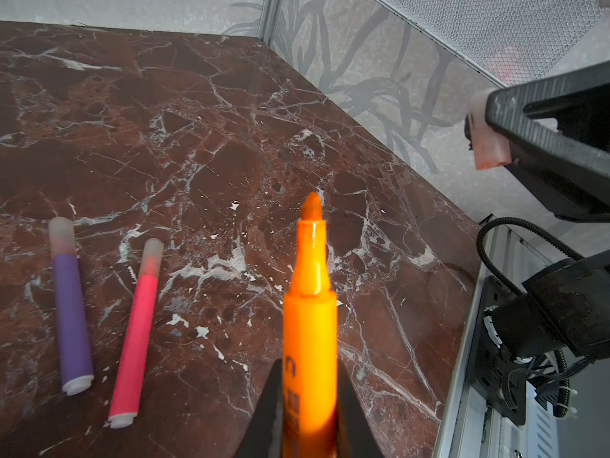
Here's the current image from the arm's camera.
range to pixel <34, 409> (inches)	6.4
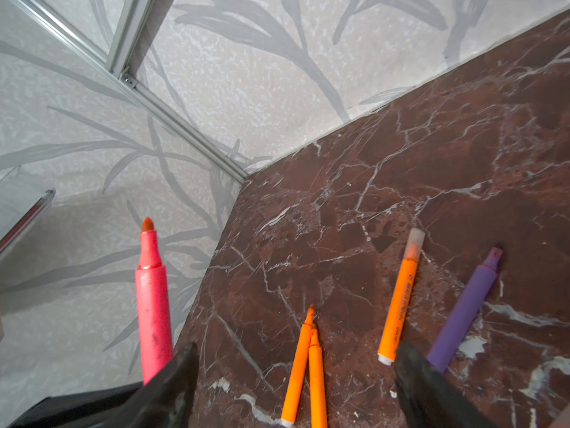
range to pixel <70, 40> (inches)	21.4
